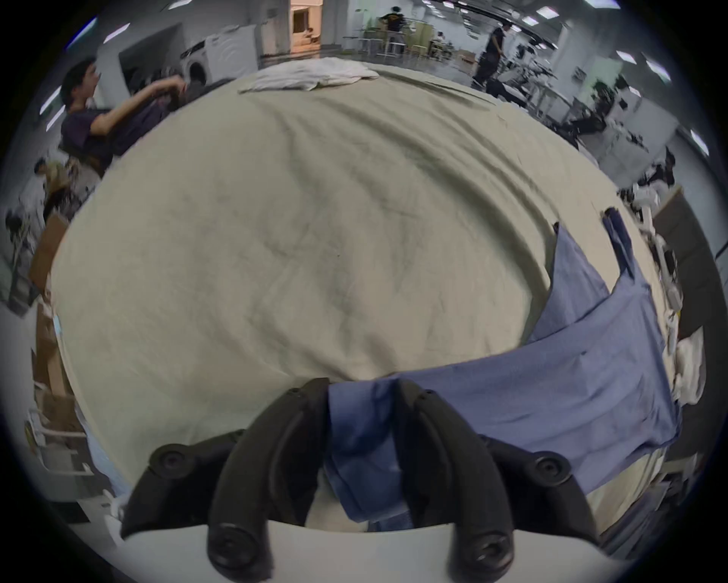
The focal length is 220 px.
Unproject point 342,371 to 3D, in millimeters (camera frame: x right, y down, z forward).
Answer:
(-12, 42, 109)

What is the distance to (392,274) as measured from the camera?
13.2 cm

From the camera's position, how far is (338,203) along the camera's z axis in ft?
0.50

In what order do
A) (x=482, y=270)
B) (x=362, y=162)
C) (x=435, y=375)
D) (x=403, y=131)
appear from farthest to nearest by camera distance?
(x=403, y=131), (x=362, y=162), (x=482, y=270), (x=435, y=375)

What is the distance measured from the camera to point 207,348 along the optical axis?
0.11m

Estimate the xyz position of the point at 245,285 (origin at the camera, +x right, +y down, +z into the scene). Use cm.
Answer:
(-7.6, -0.4, 12.4)

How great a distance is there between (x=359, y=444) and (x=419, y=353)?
6.0 cm

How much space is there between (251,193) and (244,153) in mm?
79

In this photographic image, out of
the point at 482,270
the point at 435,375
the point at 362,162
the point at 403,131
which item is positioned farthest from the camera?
the point at 403,131

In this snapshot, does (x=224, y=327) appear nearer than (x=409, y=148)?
Yes

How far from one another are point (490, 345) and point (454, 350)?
0.03m

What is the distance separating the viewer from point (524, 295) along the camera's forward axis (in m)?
0.13

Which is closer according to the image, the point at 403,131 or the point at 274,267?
the point at 274,267

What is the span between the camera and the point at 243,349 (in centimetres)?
10.9

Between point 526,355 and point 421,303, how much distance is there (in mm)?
87

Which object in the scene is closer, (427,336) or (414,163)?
(427,336)

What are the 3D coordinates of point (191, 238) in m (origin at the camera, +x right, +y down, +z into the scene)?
(-0.142, -0.044, 0.136)

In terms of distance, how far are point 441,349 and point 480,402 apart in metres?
0.05

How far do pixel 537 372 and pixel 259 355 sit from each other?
7.34 inches

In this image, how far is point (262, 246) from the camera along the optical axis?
135 millimetres

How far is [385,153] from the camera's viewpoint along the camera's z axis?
0.18 m

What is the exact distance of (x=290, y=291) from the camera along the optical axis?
0.12 m

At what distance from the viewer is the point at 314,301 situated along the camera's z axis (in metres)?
0.12
